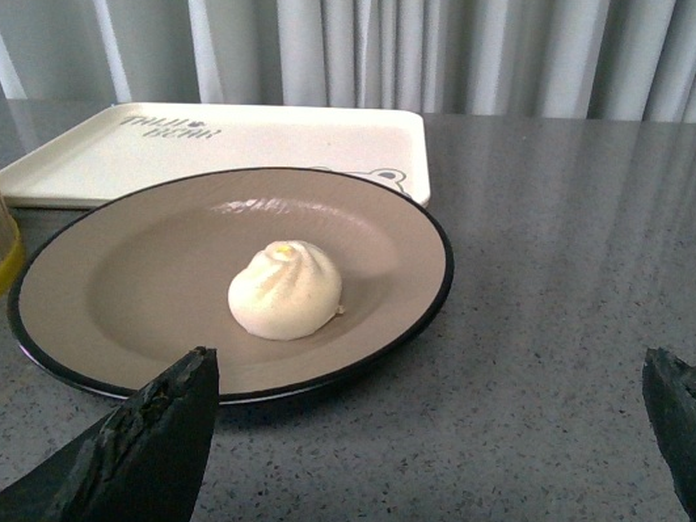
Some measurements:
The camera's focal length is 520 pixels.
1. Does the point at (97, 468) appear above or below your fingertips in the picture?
Below.
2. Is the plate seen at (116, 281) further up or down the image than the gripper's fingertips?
Up.
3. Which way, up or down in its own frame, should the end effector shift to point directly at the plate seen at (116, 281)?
Down.
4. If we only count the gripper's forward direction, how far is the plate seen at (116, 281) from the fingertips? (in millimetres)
165 millimeters.
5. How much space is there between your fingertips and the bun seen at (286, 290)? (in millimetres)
154 millimeters.
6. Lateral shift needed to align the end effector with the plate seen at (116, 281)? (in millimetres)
Left by 155 millimeters.
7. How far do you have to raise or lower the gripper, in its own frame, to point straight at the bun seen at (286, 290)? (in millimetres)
Down by 71 millimeters.
